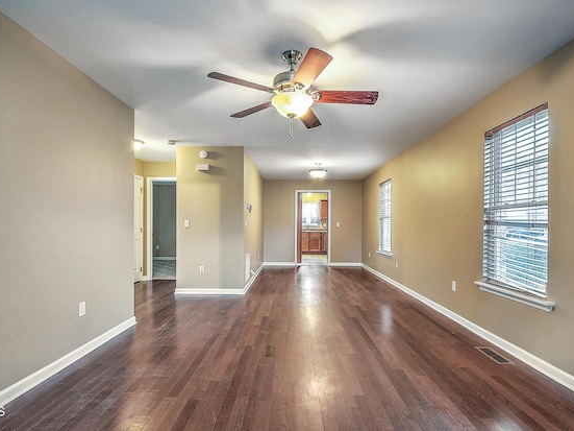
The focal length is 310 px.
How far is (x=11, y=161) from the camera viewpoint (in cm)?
201

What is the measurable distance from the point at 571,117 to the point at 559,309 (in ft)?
4.51

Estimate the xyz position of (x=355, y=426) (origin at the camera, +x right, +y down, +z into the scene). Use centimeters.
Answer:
(39, 118, 175)

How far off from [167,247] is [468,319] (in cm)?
866

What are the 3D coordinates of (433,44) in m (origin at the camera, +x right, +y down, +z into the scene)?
(1.02, -1.19, 2.16)

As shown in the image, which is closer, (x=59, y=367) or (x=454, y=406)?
(x=454, y=406)

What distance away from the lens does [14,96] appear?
6.64 ft

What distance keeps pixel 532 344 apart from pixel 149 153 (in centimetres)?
589

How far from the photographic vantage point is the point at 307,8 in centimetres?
183

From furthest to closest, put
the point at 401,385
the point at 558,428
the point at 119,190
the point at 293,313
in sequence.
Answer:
1. the point at 293,313
2. the point at 119,190
3. the point at 401,385
4. the point at 558,428

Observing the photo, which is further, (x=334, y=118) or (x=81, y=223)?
(x=334, y=118)

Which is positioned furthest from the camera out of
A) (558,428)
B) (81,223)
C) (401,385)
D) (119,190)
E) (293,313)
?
(293,313)

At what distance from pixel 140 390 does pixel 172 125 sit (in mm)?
3061

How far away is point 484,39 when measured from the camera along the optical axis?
211 cm

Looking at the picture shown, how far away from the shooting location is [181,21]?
195 cm

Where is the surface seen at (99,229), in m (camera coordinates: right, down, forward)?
(-1.76, 0.13, 2.89)

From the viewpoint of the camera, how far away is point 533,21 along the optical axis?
194 centimetres

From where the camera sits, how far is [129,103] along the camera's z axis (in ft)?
10.8

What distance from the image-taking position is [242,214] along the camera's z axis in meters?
5.05

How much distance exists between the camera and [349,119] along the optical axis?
371 centimetres

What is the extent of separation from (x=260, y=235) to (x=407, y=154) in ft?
13.5

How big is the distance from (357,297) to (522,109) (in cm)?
323

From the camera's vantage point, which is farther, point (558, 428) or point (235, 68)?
point (235, 68)
